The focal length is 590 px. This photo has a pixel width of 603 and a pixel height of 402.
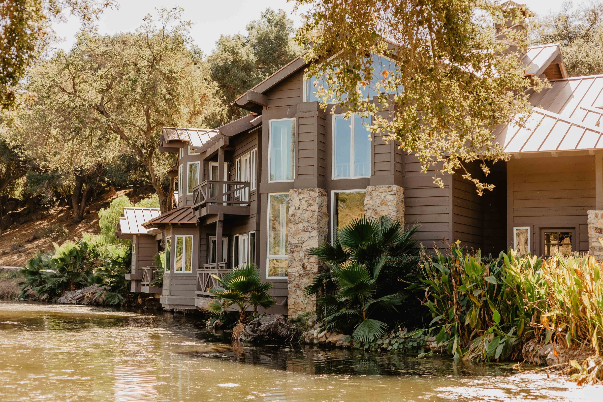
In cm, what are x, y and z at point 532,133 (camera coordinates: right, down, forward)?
(593, -175, 1528)

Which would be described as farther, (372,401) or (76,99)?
(76,99)

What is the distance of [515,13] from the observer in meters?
9.65

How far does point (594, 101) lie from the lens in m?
17.7

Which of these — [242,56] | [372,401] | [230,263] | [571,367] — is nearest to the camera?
[372,401]

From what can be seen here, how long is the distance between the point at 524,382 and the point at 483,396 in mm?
1478

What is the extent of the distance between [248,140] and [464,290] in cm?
1151

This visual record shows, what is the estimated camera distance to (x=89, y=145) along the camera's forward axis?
2924 centimetres

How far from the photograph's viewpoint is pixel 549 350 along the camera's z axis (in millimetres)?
10728

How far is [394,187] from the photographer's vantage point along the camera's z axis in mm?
15892

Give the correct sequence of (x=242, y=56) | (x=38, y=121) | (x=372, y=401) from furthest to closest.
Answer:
(x=242, y=56)
(x=38, y=121)
(x=372, y=401)

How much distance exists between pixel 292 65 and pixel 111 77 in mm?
14276

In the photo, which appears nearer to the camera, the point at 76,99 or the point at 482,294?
the point at 482,294

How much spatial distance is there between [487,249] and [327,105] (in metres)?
6.54

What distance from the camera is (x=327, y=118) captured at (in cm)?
1729

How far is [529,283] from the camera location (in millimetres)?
11201

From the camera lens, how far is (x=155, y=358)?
11.6 metres

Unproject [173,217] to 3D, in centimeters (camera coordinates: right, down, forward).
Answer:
(-517, 66, 2397)

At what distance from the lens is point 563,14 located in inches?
1371

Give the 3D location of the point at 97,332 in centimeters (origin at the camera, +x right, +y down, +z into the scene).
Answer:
(-569, 369, 1662)

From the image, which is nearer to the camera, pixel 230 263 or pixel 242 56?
pixel 230 263

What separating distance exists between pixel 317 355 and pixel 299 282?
3876 mm

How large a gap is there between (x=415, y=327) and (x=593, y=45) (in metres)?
24.0
